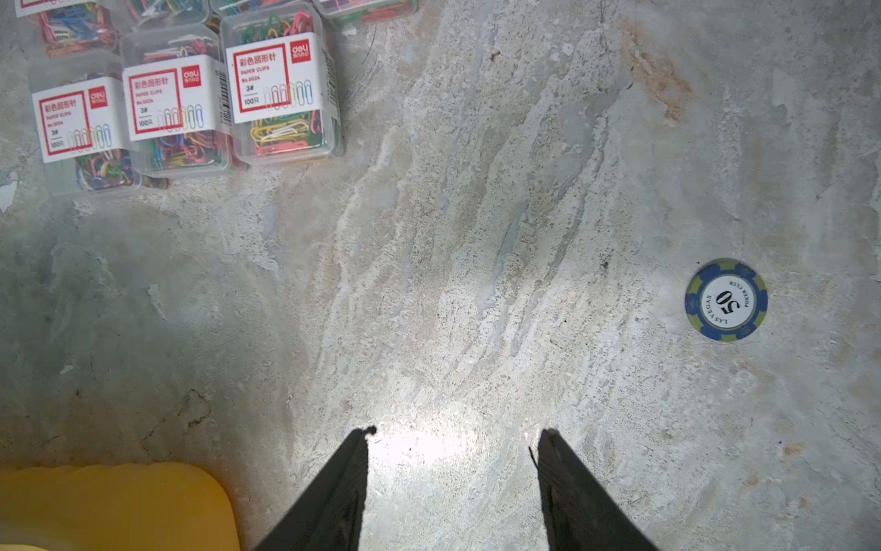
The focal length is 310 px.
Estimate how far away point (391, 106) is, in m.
0.176
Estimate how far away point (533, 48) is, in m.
0.168
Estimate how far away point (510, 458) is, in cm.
18.3
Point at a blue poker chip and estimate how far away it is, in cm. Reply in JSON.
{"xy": [726, 295], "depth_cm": 16.7}
